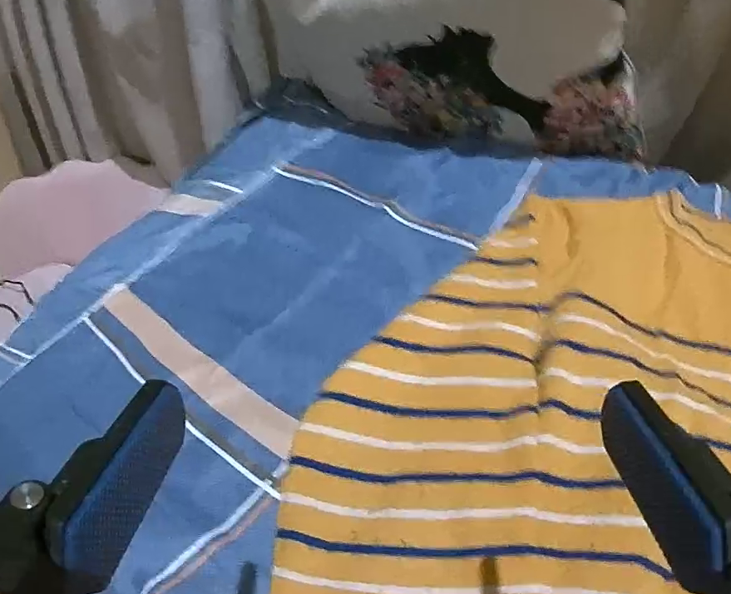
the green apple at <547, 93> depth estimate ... not visible
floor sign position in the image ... not in this picture
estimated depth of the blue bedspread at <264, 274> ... 0.397 m
